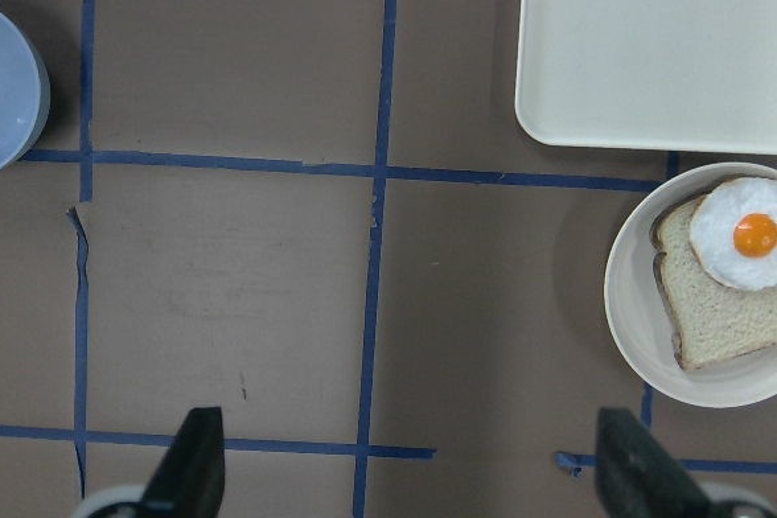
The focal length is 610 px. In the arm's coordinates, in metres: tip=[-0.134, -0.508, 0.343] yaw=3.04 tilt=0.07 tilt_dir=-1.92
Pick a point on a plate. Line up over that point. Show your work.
Plate: at (640, 325)
Going straight down, the gripper lands at: (369, 255)
Offset right in the image ≈ 0.223 m
Offset up in the image ≈ -0.063 m
Image right, in the arm's axes = (cos(yaw), sin(yaw)) = (cos(3.04), sin(3.04)) = (-0.995, 0.101)
Image up, in the arm's axes = (-sin(yaw), cos(yaw)) = (-0.101, -0.995)
Move = offset right * image right + offset up * image up = 0.223 * (-0.995, 0.101) + (-0.063) * (-0.101, -0.995) = (-0.216, 0.085) m
Goal = tip + move = (-0.134, -0.508) + (-0.216, 0.085) = (-0.350, -0.423) m
Distance to move = sqrt((-0.216)^2 + 0.085^2) = 0.232 m
Already lined up (within 0.02 m)? 0.232 >= 0.02, so no
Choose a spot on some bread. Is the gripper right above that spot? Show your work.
Bread: at (722, 323)
Going straight down, the gripper lands at: (369, 255)
Offset right in the image ≈ 0.284 m
Offset up in the image ≈ -0.060 m
Image right, in the arm's axes = (cos(yaw), sin(yaw)) = (cos(3.04), sin(3.04)) = (-0.995, 0.101)
Image up, in the arm's axes = (-sin(yaw), cos(yaw)) = (-0.101, -0.995)
Move = offset right * image right + offset up * image up = 0.284 * (-0.995, 0.101) + (-0.060) * (-0.101, -0.995) = (-0.277, 0.088) m
Goal = tip + move = (-0.134, -0.508) + (-0.277, 0.088) = (-0.411, -0.420) m
Distance to move = sqrt((-0.277)^2 + 0.088^2) = 0.291 m
Lined up (within 0.02 m)? 0.291 >= 0.02, so no
